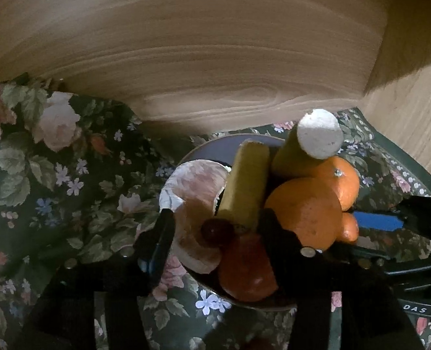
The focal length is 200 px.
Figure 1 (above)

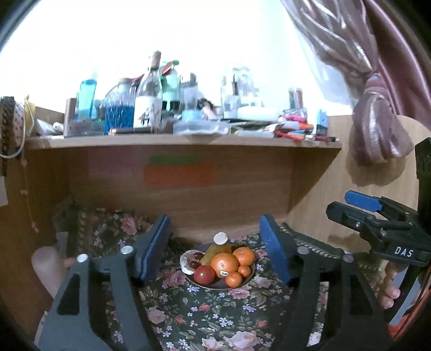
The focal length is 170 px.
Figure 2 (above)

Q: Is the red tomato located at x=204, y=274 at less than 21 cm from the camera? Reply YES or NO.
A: NO
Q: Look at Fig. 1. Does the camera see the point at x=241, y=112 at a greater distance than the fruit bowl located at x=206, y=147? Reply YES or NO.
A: YES
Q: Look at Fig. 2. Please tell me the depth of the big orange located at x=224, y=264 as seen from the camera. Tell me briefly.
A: Roughly 34.1 cm from the viewpoint.
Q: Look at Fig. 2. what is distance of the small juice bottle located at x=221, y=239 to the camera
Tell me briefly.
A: Maybe 36.7 cm.
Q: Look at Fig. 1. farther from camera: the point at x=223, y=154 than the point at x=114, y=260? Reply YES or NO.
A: YES
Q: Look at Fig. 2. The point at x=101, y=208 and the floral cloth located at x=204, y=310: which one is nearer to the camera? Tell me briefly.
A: It's the floral cloth located at x=204, y=310.
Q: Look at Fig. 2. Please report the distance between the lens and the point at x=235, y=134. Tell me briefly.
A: Depth: 27.4 cm.
